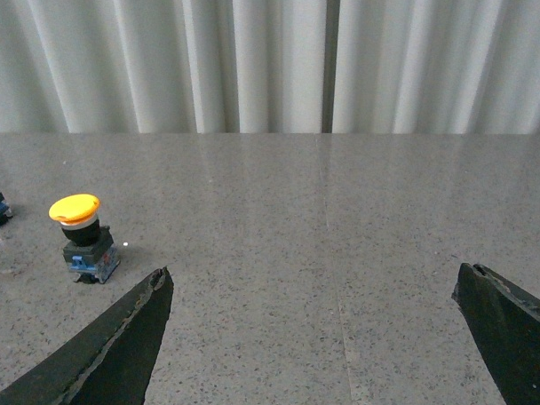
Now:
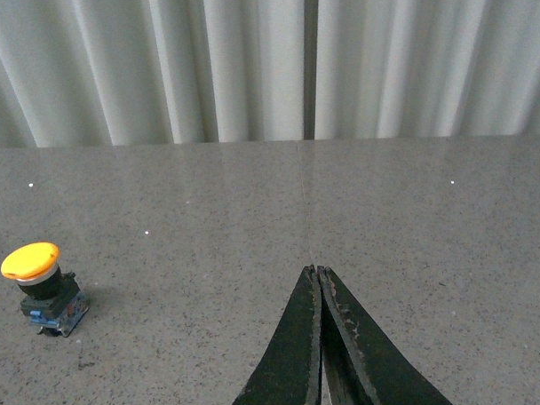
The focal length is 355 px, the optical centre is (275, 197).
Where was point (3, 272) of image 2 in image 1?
[52, 215]
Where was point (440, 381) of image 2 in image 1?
[451, 335]
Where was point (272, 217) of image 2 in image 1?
[291, 195]
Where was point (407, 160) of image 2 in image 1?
[422, 153]
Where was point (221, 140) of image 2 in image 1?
[242, 131]
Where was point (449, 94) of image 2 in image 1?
[465, 93]
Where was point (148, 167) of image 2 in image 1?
[173, 151]
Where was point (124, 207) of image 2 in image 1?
[151, 183]
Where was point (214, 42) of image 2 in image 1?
[240, 37]
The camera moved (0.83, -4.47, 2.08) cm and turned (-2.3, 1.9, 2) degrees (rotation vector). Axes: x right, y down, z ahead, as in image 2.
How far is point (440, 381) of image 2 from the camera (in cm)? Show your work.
In image 1: (451, 335)
Lens distortion: small
Corrected for the turn = (451, 335) rotated by (2.3, -1.9, -2) degrees = (439, 311)
Parallax in y = 311 − 381 = -70 px
Pixels from centre = 311 − 197 = 114 px
Depth = (focal length × move down − pixels from centre × move ahead) / parallax = (355 × (-4.47) − 114 × 2.08) / (-70) = (-1586.85 − 237.12) / (-70) = -1823.97 / (-70) = 26.1 cm
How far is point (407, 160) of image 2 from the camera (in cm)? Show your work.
In image 1: (422, 153)
Lens distortion: small
Corrected for the turn = (422, 153) rotated by (2.3, -1.9, -2) degrees = (407, 134)
Parallax in y = 134 − 160 = -26 px
Pixels from centre = 134 − 197 = -63 px
Depth = (focal length × move down − pixels from centre × move ahead) / parallax = (355 × (-4.47) − (-63) × 2.08) / (-26) = (-1586.85 − (-131.04)) / (-26) = -1455.81 / (-26) = 56.0 cm
